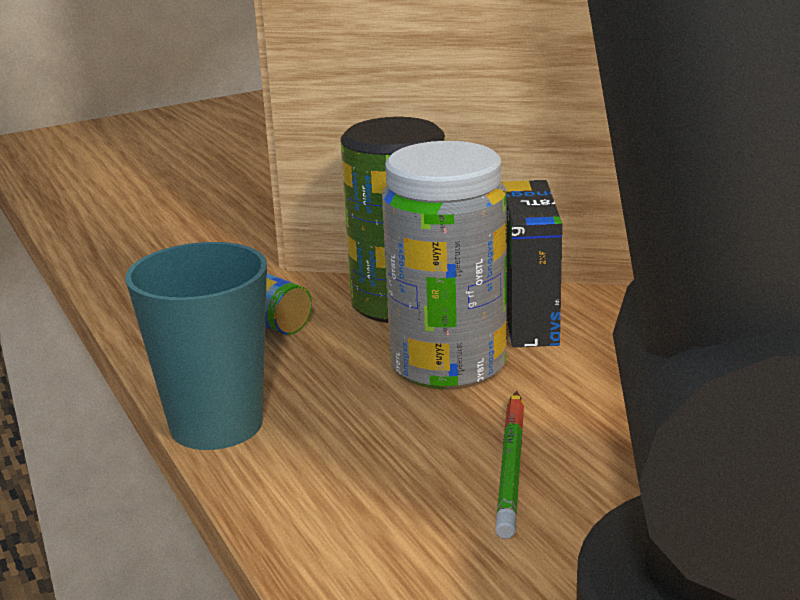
Prompt: The pencil located at <510, 468> closer than 90 cm to the lens? (yes/no)
Response: yes

Prompt: Which one is farther, camera-wise: the box located at <533, 264> or the cup located at <204, 338>?
Response: The box is deeper.

Prompt: Looking at this photo, what's the depth of the surface at <460, 133>?
Response: 77.7 cm or so.

Prompt: Please give distance of the pencil located at <510, 468> from the cup located at <204, 338>.
Response: Straight line: 16.9 cm.

Prompt: For this image, is the jar located at <445, 263> less than 30 cm away from the camera? (yes/no)
Response: no

